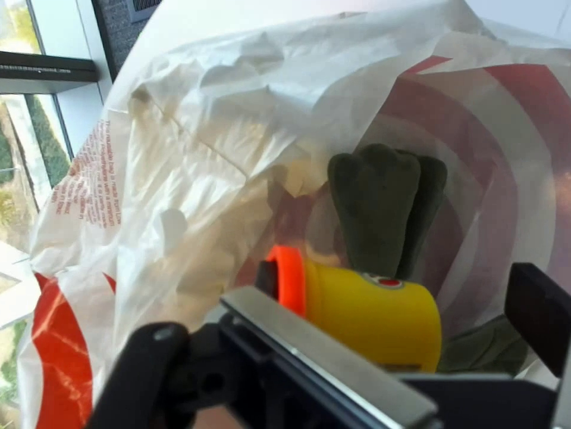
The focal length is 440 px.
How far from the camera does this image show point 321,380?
0.08 m

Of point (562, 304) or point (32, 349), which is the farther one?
point (32, 349)

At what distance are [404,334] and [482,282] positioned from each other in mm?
144

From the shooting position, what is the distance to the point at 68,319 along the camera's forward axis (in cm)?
24.4

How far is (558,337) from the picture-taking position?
0.13 metres

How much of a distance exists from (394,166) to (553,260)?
4.34 inches

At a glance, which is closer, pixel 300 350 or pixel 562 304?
pixel 300 350

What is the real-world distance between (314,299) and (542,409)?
0.07 metres

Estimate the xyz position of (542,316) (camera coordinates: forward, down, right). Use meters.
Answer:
(0.135, 0.033, 0.082)

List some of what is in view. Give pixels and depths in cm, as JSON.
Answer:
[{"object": "yellow tub", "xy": [370, 316], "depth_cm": 14.4}]

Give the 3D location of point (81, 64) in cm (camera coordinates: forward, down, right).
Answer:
(122.2, -40.7, -54.9)

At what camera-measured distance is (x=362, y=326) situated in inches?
5.62

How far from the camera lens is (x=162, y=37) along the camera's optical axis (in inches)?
12.58

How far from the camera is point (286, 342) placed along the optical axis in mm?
94

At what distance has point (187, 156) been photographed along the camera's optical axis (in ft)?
0.65

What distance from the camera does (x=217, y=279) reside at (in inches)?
7.99

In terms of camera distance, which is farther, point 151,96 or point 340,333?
point 151,96

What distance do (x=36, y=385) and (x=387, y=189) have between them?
20.2cm
